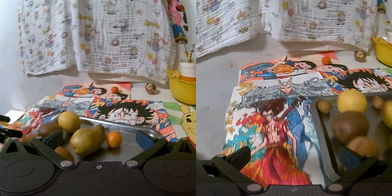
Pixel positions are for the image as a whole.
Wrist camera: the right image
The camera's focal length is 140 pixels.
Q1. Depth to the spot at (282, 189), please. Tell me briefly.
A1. The camera sees the spot at (282, 189) at a depth of 5.2 centimetres.

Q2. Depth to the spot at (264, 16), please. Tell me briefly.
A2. The camera sees the spot at (264, 16) at a depth of 41.1 centimetres.

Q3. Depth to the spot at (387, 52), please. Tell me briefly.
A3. The camera sees the spot at (387, 52) at a depth of 43.8 centimetres.

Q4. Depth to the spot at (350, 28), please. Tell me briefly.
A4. The camera sees the spot at (350, 28) at a depth of 47.5 centimetres.

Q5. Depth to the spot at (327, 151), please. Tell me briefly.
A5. The camera sees the spot at (327, 151) at a depth of 18.1 centimetres.

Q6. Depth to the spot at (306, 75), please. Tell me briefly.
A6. The camera sees the spot at (306, 75) at a depth of 40.8 centimetres.

